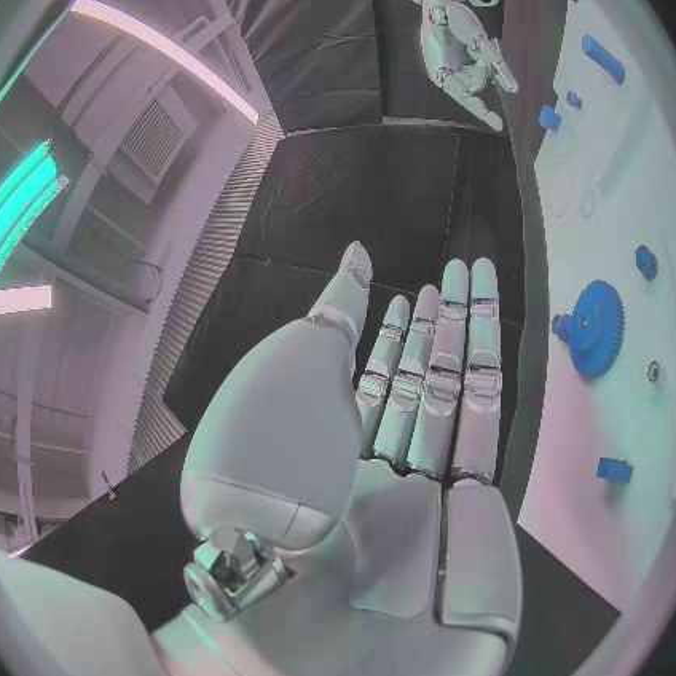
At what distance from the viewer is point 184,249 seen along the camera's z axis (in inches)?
50.21

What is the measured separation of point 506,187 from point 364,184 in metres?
0.63

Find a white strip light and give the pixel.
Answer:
(165, 48)

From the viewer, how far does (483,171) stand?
0.71 meters

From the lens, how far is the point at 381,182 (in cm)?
84.8

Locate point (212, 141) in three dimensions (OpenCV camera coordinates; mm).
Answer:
(-1113, -1427, 1427)

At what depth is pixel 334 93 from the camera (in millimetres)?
913

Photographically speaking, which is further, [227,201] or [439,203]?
[227,201]

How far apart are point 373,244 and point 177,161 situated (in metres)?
1.93

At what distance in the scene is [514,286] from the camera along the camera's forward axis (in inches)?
23.07

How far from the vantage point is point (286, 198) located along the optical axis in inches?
39.20

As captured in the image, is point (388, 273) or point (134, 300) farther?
point (134, 300)

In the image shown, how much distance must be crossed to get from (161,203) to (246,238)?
3.700 feet

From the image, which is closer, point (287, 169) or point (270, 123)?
point (287, 169)

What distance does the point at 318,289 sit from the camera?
0.80 metres

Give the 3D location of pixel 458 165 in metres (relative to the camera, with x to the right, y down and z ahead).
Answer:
(0.541, -0.608, 0.756)

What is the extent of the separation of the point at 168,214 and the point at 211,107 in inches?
42.95

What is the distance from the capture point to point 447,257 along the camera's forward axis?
677 millimetres
